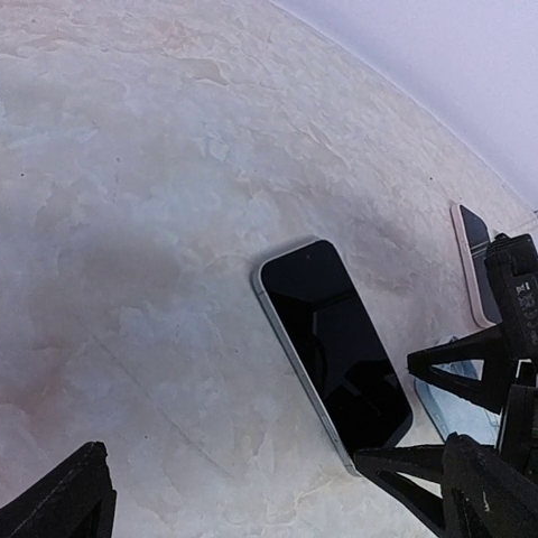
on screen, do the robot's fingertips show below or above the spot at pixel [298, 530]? Above
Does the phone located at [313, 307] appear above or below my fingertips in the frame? Above
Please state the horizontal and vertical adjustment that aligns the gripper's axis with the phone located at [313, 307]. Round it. 0.02 m to the right, then 0.04 m down
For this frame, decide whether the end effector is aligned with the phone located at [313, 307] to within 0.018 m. No
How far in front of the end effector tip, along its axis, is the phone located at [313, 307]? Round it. About 0.14 m
